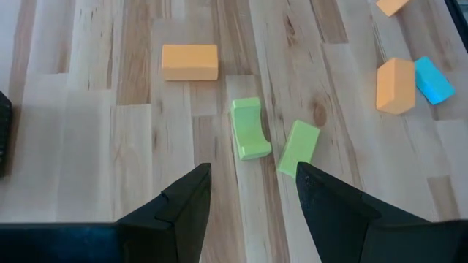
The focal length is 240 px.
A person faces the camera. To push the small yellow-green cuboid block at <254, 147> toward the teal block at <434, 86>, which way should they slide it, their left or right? left
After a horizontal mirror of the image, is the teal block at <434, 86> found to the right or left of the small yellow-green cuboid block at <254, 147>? left
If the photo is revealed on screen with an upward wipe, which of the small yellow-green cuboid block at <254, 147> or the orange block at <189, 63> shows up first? the small yellow-green cuboid block
